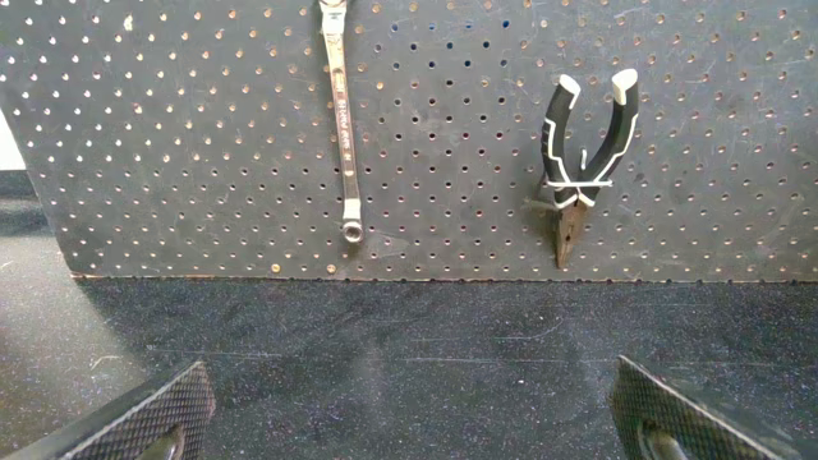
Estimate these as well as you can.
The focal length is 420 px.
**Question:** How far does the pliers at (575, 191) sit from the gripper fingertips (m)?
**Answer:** 0.250 m

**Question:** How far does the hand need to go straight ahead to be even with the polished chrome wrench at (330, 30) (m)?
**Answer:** 0.242 m

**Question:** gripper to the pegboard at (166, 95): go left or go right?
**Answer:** left

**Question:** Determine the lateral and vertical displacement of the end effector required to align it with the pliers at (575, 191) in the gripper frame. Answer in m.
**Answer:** right: 0.114 m, down: 0.034 m

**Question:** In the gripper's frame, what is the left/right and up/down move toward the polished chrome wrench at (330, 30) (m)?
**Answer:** left: 0.064 m, up: 0.071 m

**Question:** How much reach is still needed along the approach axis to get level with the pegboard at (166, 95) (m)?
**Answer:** 0.256 m

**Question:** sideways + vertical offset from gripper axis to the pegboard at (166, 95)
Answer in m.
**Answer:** left: 0.201 m, up: 0.025 m

